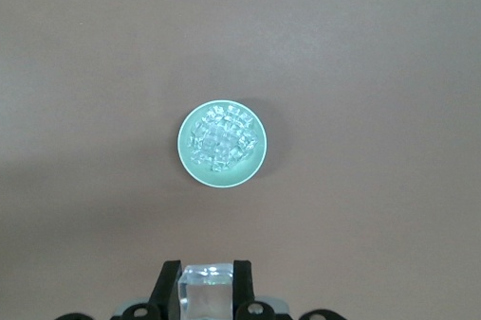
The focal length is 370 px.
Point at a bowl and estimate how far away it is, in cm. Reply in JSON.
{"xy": [186, 160], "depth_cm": 57.2}
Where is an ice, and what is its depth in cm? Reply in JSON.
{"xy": [221, 141], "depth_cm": 58.0}
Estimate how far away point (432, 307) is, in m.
0.654
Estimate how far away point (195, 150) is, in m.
0.581
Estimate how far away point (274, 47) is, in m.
0.583
